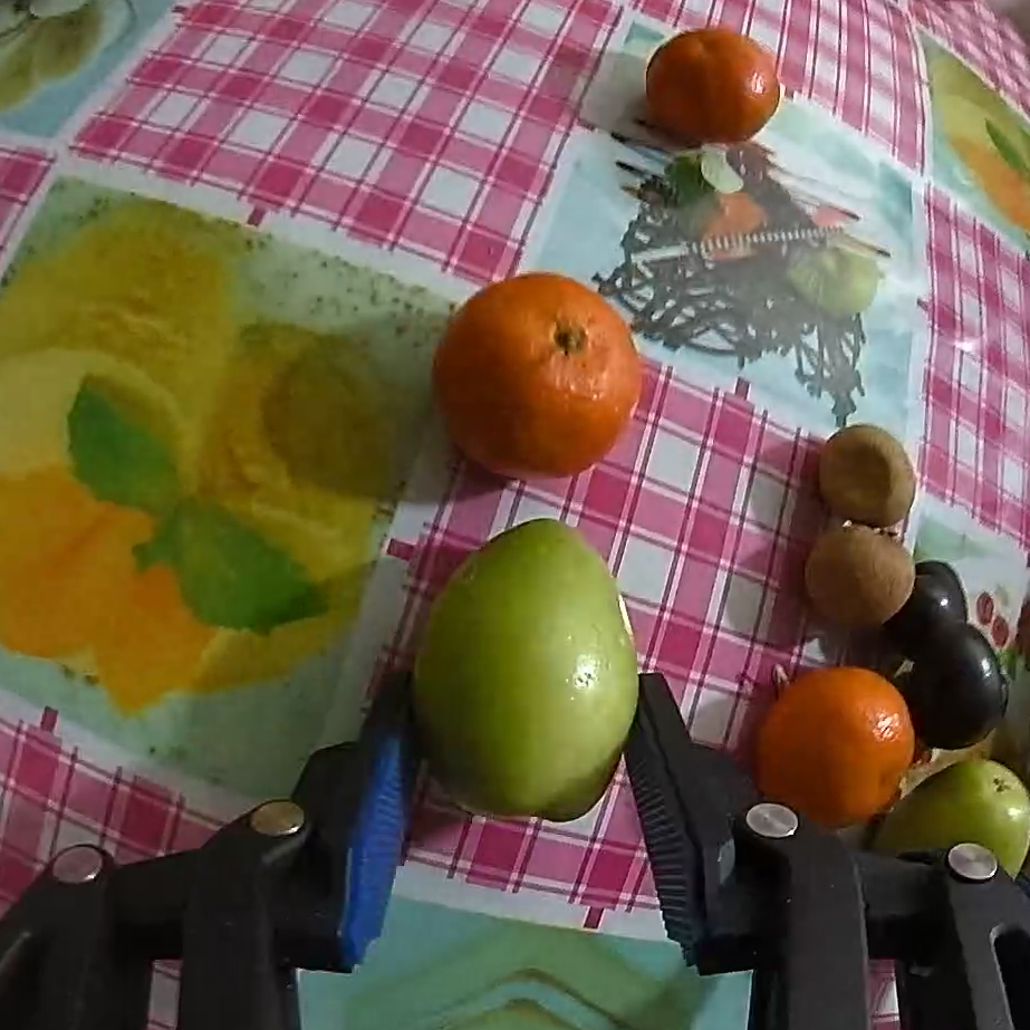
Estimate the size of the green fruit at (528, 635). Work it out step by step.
Physical span ≈ 4.8 cm
Edge pixels: (514, 817), (538, 519)
Apparent span = √((538 - 514)² + (817 - 519)²) = 299 px
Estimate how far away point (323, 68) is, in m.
0.152
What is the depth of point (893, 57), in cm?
20.9
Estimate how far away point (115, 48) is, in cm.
13.9
